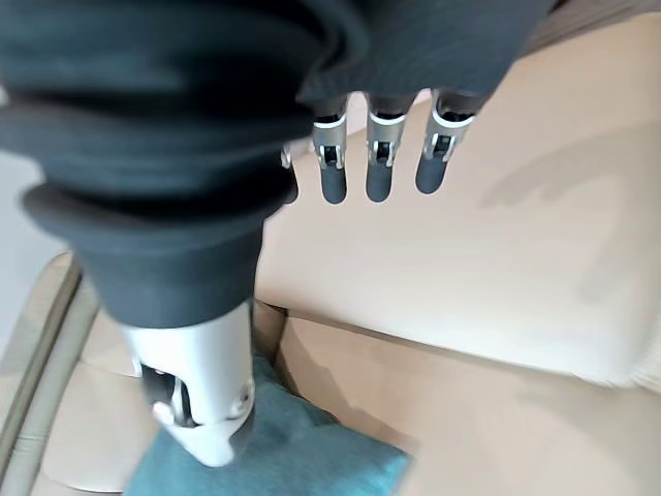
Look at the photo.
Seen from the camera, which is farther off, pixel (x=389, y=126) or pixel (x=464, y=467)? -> Pixel (x=464, y=467).
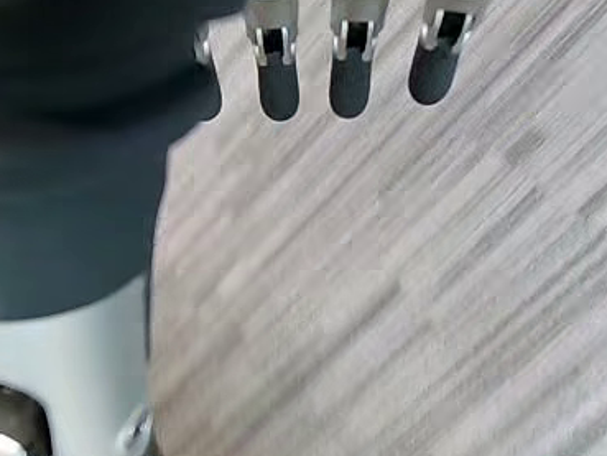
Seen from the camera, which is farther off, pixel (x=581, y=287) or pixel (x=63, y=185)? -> Pixel (x=581, y=287).
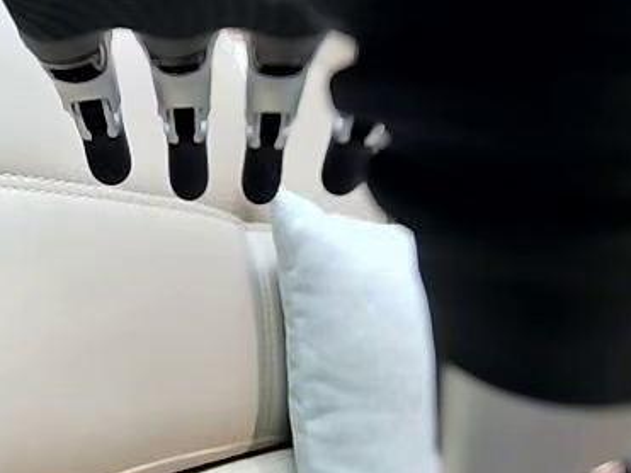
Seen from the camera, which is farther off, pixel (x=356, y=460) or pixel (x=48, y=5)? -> Pixel (x=356, y=460).
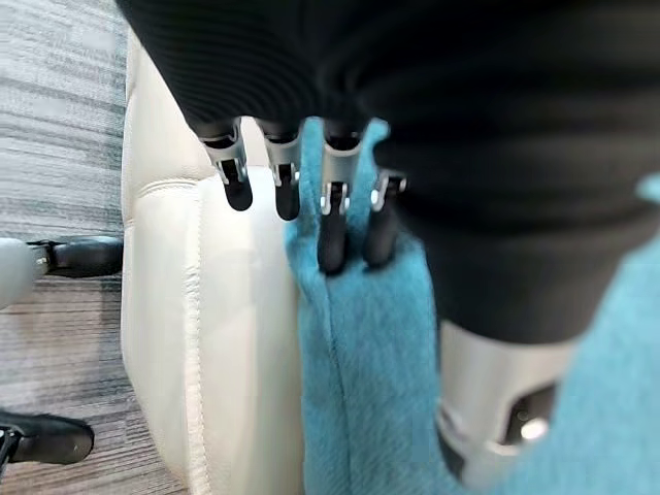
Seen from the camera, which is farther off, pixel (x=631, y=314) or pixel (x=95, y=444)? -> Pixel (x=95, y=444).
